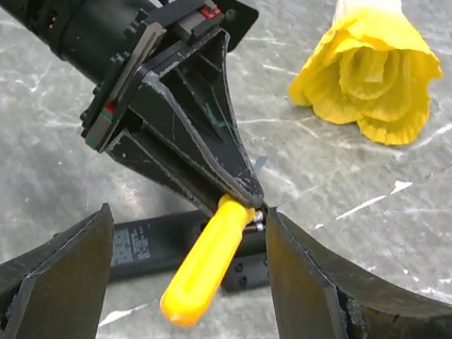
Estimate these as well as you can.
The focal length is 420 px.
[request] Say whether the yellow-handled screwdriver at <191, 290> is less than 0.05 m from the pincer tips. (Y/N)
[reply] Y
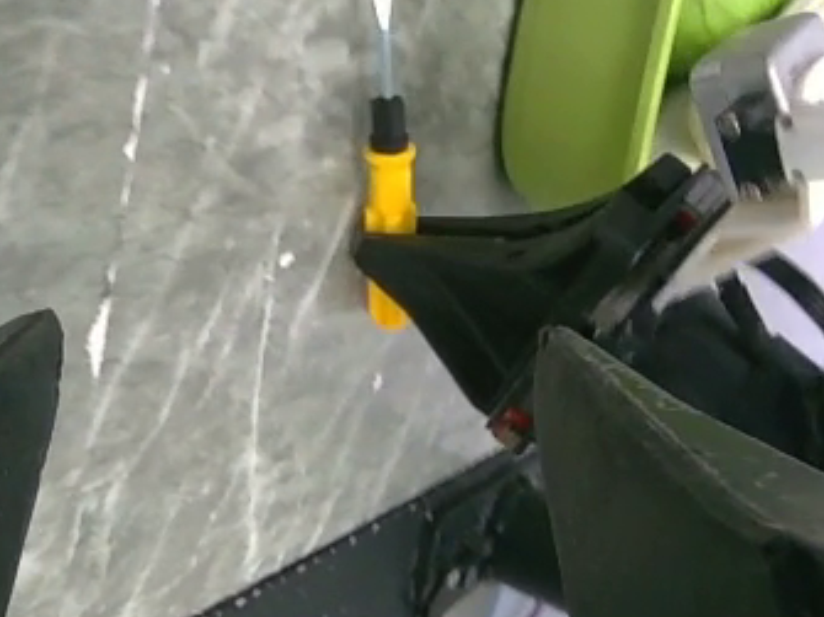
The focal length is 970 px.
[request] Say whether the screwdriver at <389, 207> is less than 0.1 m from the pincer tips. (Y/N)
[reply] N
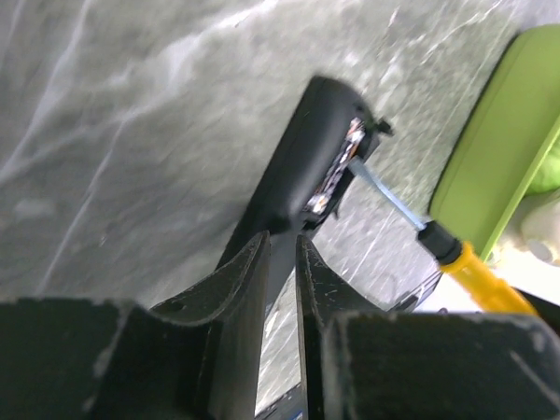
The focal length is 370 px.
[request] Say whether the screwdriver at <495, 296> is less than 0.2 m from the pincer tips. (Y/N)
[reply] Y
